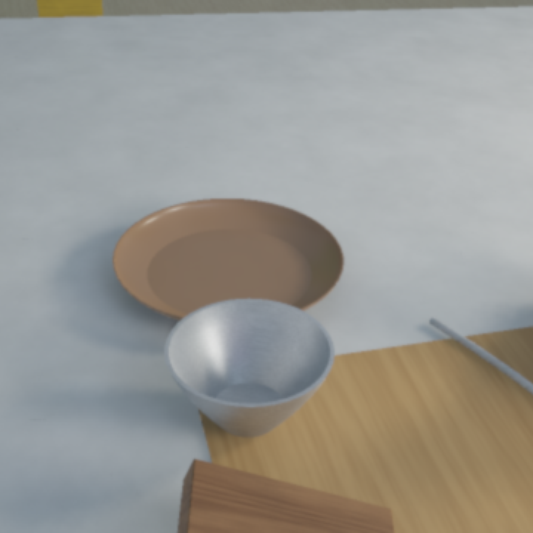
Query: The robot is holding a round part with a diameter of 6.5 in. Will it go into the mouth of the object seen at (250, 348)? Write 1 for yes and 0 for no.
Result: 0
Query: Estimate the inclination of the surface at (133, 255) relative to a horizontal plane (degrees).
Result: 29 degrees.
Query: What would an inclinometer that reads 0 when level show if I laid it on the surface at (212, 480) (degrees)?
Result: 20 degrees.
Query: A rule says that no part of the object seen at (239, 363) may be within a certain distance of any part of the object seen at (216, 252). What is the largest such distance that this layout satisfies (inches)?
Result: 1.0 in.
